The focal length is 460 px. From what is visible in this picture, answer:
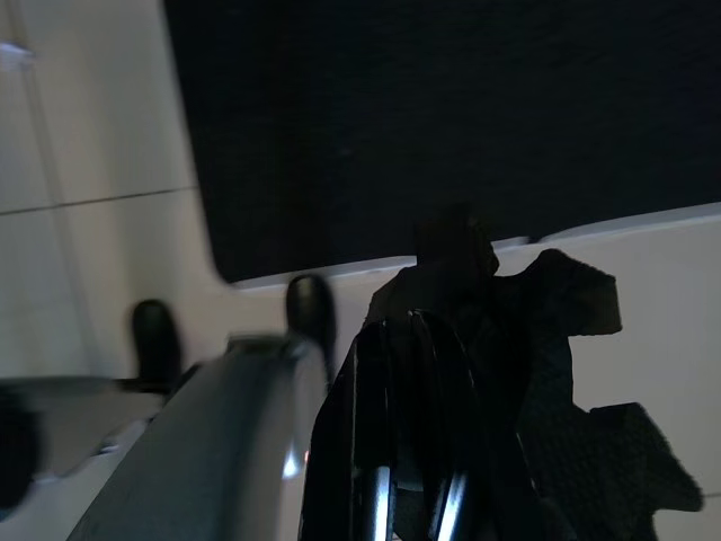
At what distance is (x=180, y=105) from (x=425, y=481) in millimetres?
612

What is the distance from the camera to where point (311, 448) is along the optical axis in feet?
0.235

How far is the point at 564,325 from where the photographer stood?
123 mm

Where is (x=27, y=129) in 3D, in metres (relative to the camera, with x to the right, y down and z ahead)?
(-0.441, -0.178, 0.604)

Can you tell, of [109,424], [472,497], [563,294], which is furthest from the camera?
[109,424]

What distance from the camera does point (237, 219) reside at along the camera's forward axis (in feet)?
1.958

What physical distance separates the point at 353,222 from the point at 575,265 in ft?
1.509

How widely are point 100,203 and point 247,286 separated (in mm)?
223

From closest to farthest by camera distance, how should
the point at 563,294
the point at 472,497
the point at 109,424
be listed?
the point at 472,497 → the point at 563,294 → the point at 109,424

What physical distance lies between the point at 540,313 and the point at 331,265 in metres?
0.486

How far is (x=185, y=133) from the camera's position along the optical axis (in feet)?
1.926

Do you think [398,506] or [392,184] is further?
[392,184]

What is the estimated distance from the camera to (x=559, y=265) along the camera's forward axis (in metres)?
0.138

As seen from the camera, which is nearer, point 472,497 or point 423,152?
point 472,497

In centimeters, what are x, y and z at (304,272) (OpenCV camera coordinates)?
(-7.4, 1.1, 60.7)

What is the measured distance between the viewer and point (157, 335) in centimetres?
59.8

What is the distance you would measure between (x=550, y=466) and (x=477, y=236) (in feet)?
0.244

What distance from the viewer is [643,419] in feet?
0.385

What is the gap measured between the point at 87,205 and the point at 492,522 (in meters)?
0.672

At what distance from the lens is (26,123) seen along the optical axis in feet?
1.981

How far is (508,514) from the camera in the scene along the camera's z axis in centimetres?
6.2

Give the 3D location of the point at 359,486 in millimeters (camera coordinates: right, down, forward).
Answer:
(0, 31, 64)

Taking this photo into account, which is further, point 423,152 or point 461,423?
point 423,152
